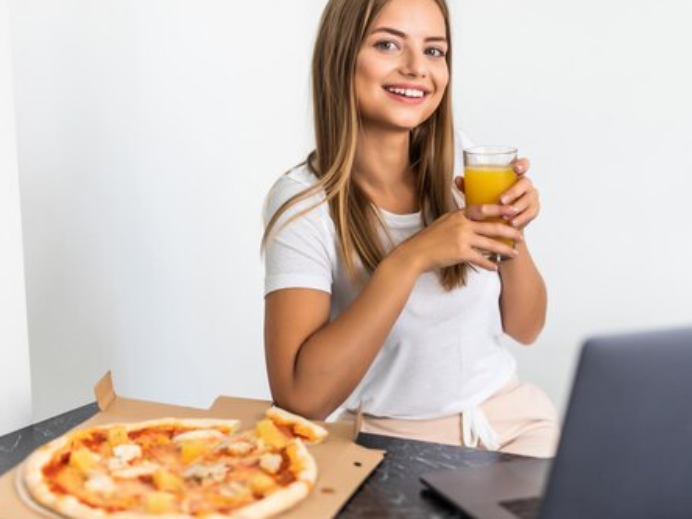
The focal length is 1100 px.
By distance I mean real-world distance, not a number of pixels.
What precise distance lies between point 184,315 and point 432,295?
3.57 feet

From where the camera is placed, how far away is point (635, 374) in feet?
3.13

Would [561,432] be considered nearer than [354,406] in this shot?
Yes

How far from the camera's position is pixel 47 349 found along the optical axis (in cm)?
231

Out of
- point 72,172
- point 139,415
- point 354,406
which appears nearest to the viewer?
point 139,415

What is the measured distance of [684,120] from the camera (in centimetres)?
247

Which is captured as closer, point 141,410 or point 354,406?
point 141,410

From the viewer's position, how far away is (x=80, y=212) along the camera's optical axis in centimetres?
234

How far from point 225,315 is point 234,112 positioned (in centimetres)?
52

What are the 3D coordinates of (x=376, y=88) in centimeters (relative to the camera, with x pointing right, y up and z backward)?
(5, 27, -175)

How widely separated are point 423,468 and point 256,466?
205mm

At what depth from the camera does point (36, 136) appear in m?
2.25

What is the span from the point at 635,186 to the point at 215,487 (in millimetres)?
1631

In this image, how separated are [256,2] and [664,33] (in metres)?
1.01

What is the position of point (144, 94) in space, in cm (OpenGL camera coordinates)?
(-46, 37, -249)

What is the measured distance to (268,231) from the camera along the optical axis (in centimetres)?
172

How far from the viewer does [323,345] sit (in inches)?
61.6

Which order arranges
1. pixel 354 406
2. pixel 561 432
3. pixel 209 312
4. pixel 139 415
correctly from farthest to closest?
pixel 209 312, pixel 354 406, pixel 139 415, pixel 561 432

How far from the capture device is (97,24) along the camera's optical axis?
7.71 feet

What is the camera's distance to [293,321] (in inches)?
63.3

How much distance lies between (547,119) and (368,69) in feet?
3.11

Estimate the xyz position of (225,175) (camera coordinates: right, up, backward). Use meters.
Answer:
(-0.30, 0.21, -2.76)

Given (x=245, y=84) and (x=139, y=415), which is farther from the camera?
(x=245, y=84)
